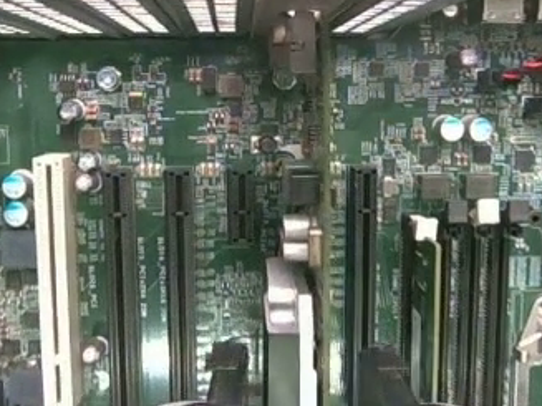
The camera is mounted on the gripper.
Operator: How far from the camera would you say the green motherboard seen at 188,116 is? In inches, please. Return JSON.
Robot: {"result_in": 8.5}
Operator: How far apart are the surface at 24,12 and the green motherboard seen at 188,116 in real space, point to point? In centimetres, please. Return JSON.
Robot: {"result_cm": 8.0}
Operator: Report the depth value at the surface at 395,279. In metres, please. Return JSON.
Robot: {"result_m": 0.229}
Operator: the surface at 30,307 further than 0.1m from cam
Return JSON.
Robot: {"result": true}
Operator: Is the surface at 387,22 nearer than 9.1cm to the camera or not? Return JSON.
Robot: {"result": false}
